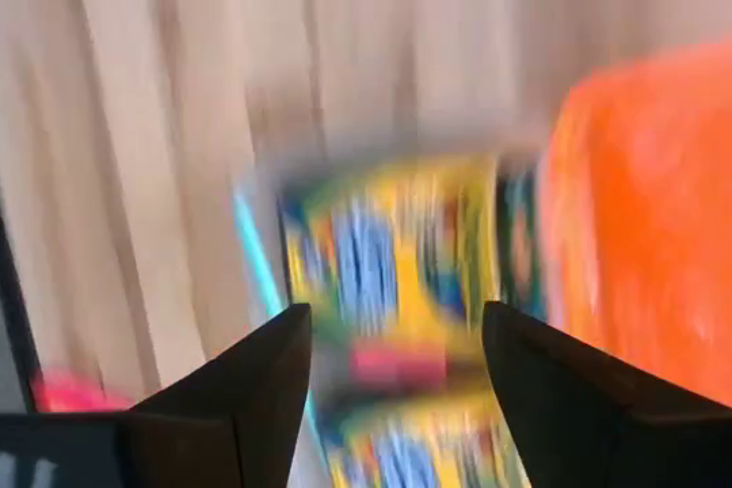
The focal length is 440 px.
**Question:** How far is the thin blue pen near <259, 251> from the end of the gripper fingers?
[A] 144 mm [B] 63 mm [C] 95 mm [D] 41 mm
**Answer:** [A]

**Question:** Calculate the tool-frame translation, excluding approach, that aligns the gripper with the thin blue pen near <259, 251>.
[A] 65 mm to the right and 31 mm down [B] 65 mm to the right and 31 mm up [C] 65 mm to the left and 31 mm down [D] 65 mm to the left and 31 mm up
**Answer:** [C]

